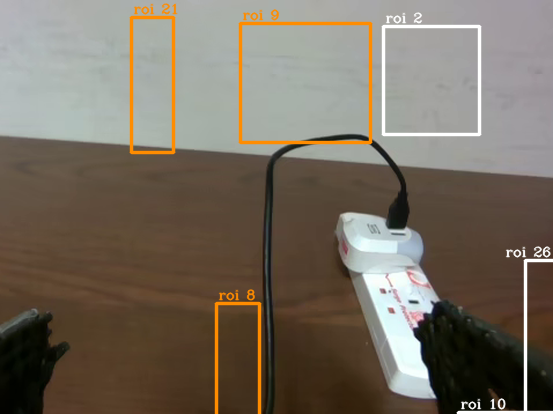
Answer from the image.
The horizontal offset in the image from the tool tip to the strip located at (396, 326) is 12.8 centimeters to the right.
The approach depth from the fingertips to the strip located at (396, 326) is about 15.1 centimeters.
